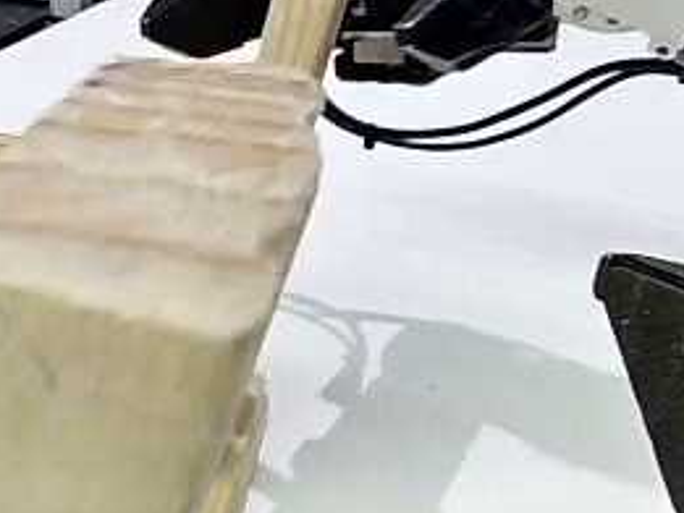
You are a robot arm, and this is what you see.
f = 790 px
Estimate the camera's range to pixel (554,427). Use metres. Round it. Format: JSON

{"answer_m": 0.37}

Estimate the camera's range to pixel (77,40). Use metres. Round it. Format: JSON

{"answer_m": 0.72}

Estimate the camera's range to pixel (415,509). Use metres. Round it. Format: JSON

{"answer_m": 0.33}

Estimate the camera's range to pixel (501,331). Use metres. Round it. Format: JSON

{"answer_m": 0.42}

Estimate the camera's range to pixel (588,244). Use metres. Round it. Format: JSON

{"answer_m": 0.50}

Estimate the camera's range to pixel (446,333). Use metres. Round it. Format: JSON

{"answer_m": 0.41}

